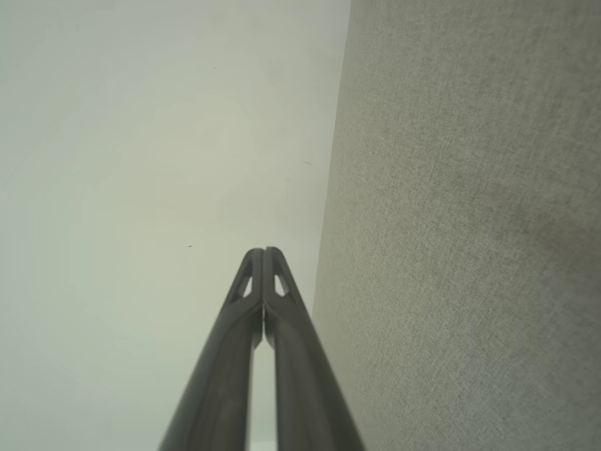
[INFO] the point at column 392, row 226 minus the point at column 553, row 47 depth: 117 mm
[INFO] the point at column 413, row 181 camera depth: 221 mm
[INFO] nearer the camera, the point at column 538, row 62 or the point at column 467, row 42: the point at column 538, row 62
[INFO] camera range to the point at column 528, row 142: 139 mm
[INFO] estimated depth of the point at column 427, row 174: 206 mm
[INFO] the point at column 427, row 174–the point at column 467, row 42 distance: 73 mm
